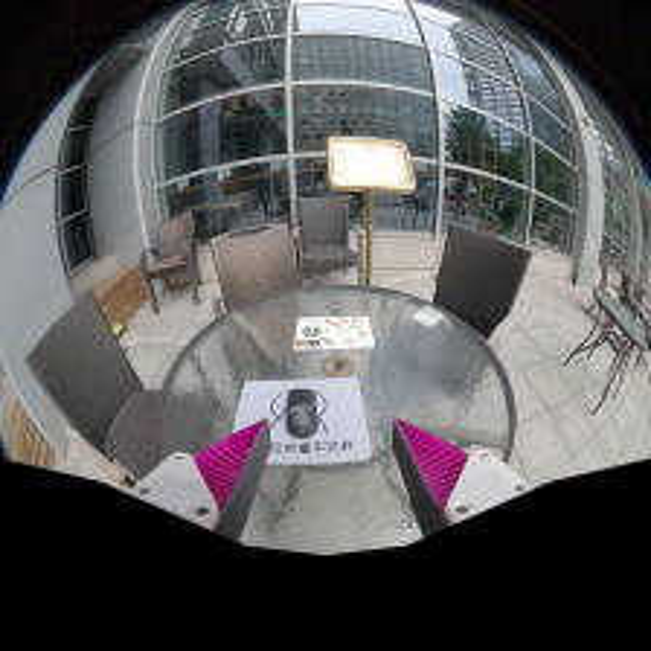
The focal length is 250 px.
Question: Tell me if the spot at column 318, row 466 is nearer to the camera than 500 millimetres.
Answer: yep

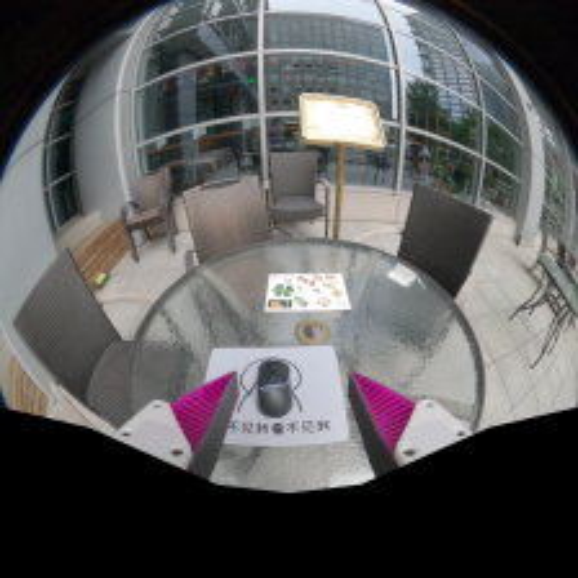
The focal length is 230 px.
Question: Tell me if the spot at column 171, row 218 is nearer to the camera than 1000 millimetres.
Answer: nope

